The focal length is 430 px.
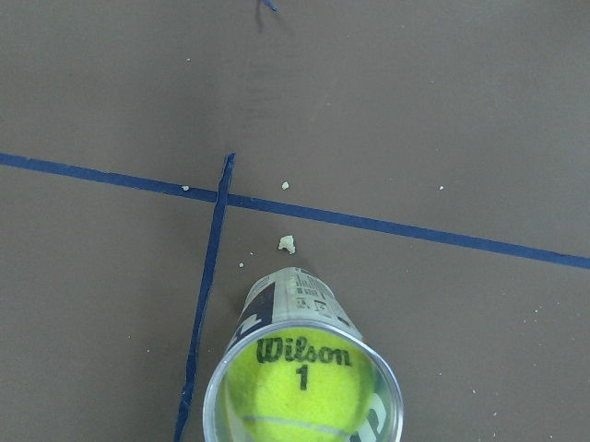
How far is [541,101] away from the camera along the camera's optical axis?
1.226 ft

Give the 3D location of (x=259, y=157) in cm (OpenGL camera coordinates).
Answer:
(-3.0, 5.7, -36.7)

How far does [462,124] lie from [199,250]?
0.828ft

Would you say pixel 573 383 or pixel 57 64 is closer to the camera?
pixel 57 64

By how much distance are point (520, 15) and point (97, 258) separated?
42.1cm

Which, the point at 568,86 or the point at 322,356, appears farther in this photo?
the point at 568,86

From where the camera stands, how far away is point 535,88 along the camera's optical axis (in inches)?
14.68

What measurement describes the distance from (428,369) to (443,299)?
0.208 feet

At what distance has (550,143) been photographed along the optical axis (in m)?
0.375

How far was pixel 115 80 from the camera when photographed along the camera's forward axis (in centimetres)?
36.1

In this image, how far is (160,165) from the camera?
0.364 meters

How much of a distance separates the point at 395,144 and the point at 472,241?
109 millimetres

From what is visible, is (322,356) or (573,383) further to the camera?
(573,383)

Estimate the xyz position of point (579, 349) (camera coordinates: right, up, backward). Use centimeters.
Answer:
(25.5, -11.4, -38.1)

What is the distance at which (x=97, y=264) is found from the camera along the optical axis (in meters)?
0.364

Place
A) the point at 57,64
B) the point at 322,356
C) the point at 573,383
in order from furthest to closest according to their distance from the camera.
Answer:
the point at 573,383 > the point at 57,64 > the point at 322,356

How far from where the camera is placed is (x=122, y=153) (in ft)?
1.190

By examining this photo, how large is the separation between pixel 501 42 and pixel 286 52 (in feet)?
0.615

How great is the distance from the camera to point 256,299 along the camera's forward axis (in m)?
0.262

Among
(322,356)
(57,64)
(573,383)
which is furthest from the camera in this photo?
(573,383)

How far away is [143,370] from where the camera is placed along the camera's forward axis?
0.368 m

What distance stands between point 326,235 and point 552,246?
0.659 feet

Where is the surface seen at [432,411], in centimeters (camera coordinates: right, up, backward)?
(12.2, -16.7, -37.8)
